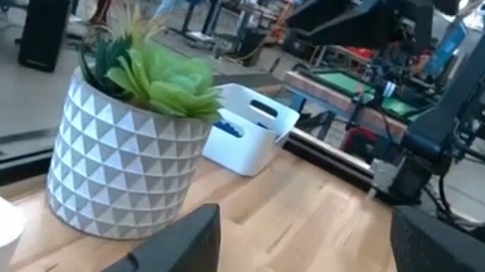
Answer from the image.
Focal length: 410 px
- fingertips to the potted plant along approach axis (centimetres): 22.7
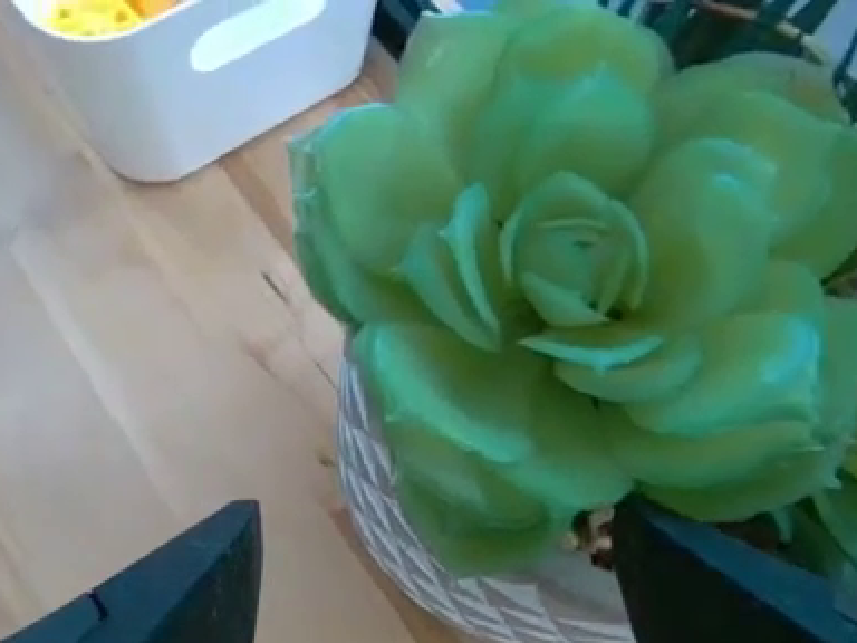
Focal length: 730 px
- fingertips to the potted plant along approach axis (centimetres): 2.1
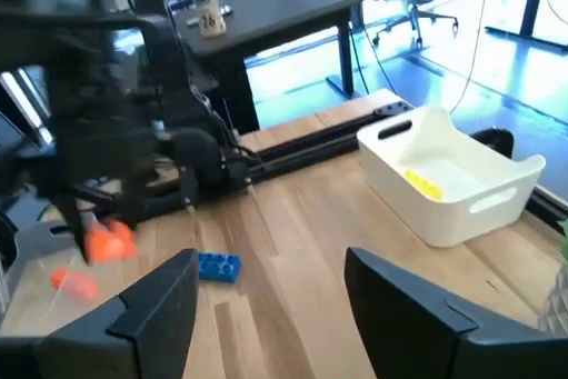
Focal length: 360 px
- fingertips to the blue brick along approach axis (centimetres): 32.4
